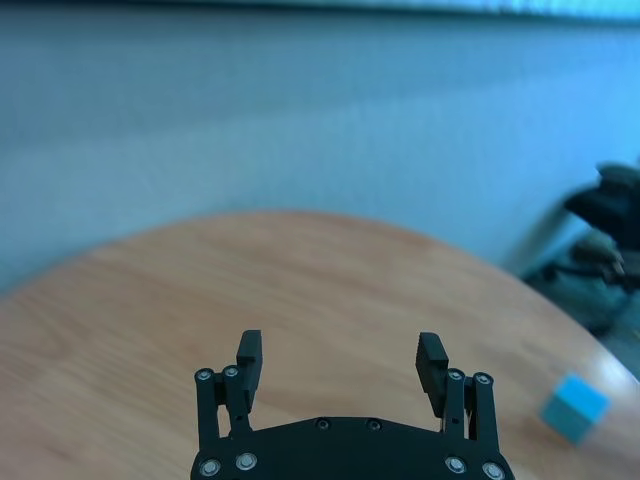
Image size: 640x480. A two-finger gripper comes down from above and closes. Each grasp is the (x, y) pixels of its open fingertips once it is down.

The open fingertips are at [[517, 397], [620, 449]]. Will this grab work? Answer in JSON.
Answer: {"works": true}

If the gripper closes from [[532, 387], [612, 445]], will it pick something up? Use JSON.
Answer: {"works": true}

